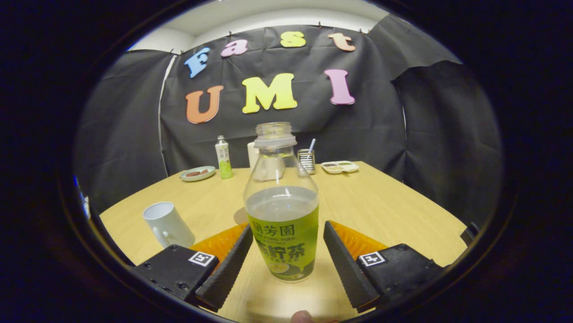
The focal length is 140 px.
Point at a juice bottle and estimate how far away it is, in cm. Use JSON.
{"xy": [281, 191], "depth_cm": 10.0}
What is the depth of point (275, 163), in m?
0.11
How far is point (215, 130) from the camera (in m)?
0.83
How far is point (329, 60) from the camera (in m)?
0.70
